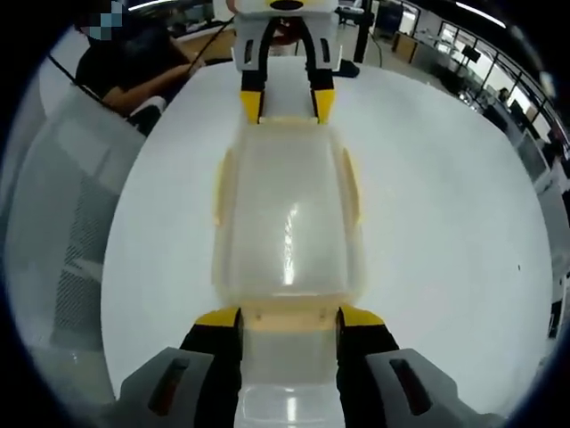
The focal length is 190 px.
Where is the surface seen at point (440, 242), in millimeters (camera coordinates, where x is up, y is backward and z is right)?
(-24, -139, 150)

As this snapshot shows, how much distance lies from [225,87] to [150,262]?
0.28 m

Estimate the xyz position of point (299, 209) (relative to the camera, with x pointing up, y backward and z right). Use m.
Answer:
(0.007, -0.149, 0.009)

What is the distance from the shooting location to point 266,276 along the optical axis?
127 millimetres

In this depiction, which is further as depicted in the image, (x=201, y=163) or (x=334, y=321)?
(x=201, y=163)

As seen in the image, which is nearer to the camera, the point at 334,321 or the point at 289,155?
the point at 334,321

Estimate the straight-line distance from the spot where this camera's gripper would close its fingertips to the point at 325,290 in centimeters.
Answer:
1.7

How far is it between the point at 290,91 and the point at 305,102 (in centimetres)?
4.0

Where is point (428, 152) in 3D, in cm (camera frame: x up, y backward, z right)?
(8.9, -18.9, 18.9)

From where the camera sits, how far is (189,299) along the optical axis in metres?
0.12

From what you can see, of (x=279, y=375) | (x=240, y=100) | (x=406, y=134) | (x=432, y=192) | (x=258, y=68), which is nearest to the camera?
(x=279, y=375)

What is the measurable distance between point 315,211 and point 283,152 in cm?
6.6

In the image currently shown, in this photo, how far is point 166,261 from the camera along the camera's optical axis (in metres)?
0.13

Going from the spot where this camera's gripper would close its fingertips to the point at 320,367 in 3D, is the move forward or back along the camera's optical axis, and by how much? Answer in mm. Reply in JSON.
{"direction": "back", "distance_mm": 25}

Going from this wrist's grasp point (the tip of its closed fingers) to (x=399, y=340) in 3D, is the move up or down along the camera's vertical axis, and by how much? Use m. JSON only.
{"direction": "down", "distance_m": 0.041}

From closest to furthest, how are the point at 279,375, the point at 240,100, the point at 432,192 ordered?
the point at 279,375, the point at 432,192, the point at 240,100

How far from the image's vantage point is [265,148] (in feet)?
0.57

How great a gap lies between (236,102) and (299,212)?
0.630ft

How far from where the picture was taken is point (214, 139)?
18.8 centimetres

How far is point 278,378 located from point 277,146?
20.1cm

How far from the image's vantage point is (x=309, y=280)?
0.414 ft

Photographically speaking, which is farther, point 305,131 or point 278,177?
point 305,131

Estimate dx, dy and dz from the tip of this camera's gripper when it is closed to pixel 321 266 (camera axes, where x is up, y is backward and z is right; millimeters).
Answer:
(21, -3, 12)

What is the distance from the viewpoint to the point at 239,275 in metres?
0.13

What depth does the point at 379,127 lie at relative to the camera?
201 mm

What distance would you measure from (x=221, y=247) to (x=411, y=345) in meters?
0.18

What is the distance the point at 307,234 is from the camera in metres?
0.14
